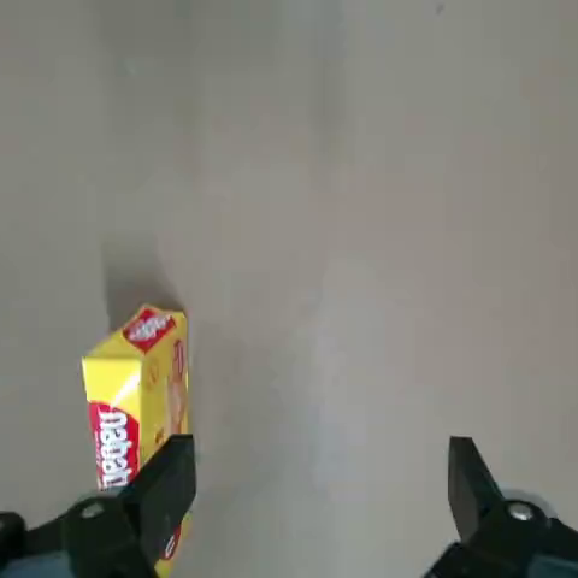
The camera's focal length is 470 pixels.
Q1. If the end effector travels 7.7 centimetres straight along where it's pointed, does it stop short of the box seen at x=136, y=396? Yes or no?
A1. yes

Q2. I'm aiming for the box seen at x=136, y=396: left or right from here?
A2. left

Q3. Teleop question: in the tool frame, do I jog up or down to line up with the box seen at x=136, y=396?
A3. down

